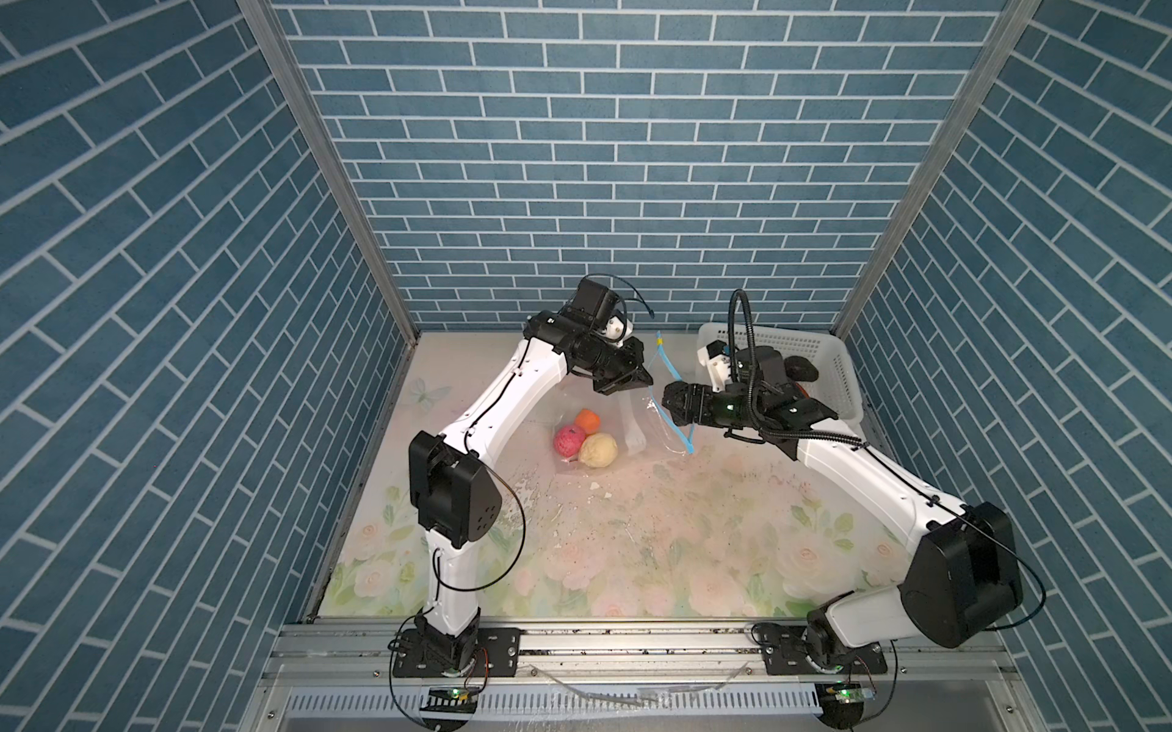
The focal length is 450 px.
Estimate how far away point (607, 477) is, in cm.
95.9
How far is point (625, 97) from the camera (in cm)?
81.0
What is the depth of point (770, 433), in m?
0.616
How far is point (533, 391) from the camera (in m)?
0.567
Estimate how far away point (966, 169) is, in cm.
83.7
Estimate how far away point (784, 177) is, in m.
0.933
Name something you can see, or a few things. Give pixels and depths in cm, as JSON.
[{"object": "orange toy fruit", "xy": [590, 423], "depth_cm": 98.5}, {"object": "clear zip top bag", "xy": [595, 431], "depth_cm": 96.1}, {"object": "cream toy bun", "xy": [597, 450], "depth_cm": 94.1}, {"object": "dark toy avocado", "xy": [798, 368], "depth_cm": 109.2}, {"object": "pink toy fruit", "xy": [567, 441], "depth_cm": 94.6}, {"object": "white plastic basket", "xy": [839, 391], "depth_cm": 103.5}]
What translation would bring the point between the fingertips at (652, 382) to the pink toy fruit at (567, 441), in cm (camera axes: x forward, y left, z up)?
13.2, 16.5, -12.7
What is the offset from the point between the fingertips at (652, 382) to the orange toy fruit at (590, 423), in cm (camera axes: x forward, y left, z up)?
17.1, 11.9, -9.3
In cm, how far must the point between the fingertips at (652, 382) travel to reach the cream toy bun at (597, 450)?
21.9
